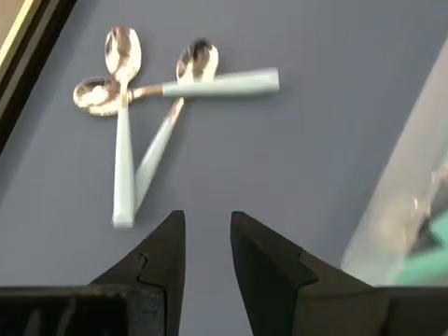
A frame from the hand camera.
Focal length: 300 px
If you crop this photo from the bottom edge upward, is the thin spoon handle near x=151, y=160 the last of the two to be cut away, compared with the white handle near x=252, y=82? no
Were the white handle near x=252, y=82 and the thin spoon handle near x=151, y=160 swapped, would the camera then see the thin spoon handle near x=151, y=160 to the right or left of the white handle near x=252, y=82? right
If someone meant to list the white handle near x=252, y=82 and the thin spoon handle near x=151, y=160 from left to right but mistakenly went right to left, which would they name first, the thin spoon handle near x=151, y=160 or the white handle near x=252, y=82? the white handle
